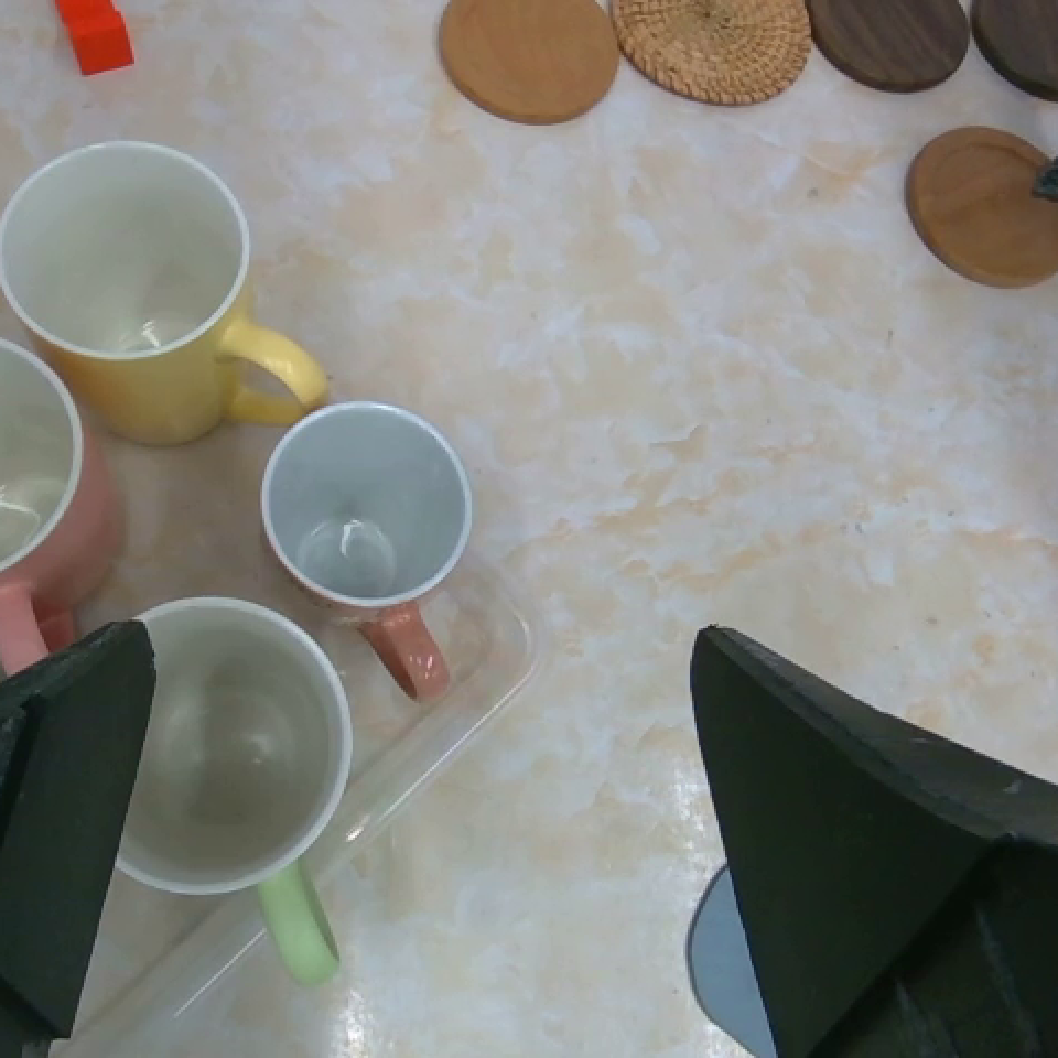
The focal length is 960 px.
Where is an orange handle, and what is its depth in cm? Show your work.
Location: (402, 640)
Edge pixels: (383, 610), (439, 695)
Size in the image = √((439 - 383)² + (695 - 610)²) = 102 px
Real size ≈ 3.4 cm
Distance = focal length × real size / size in the image = 960 × 3.4 / 102 = 32.0 cm
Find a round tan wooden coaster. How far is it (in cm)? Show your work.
Location: (999, 232)
Edge pixels: (946, 132), (1030, 282)
Size in the image = √((1030 - 946)² + (282 - 132)²) = 172 px
Real size ≈ 8.9 cm
Distance = focal length × real size / size in the image = 960 × 8.9 / 172 = 49.7 cm
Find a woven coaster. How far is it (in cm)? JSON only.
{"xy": [719, 49], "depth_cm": 48.2}
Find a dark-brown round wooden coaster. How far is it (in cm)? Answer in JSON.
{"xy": [895, 45], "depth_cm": 49.6}
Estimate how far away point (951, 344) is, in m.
0.453
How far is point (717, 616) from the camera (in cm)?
40.2
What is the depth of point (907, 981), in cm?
8.3
